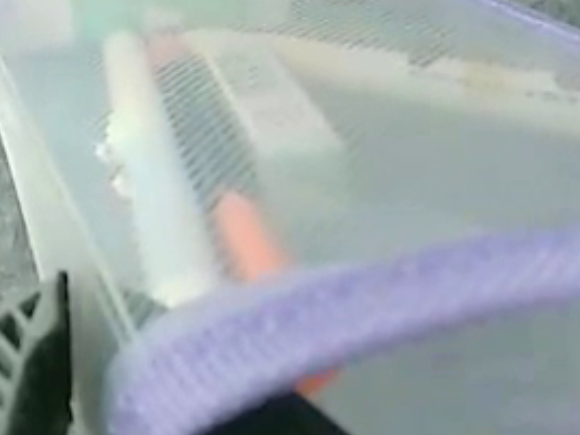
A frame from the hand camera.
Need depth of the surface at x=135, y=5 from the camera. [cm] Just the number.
25.0
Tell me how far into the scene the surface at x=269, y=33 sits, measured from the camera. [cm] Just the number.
23.9
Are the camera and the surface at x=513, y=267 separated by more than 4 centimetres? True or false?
true
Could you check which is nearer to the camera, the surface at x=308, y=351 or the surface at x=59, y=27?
surface at x=308, y=351
